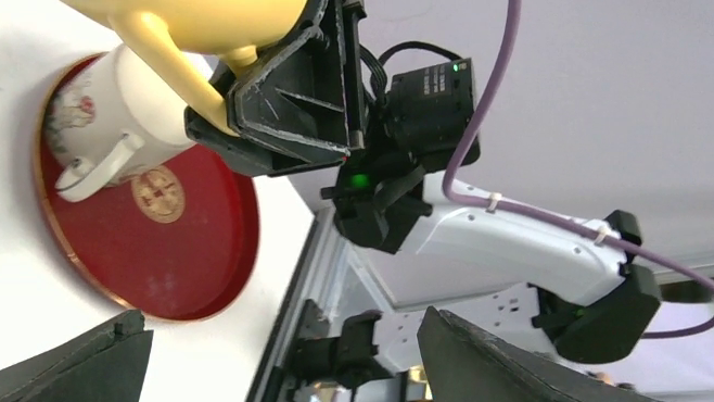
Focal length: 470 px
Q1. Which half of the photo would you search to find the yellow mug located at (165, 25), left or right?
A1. left

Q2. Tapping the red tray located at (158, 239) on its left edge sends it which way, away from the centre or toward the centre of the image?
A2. toward the centre

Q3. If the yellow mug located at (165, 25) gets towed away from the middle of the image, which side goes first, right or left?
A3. left

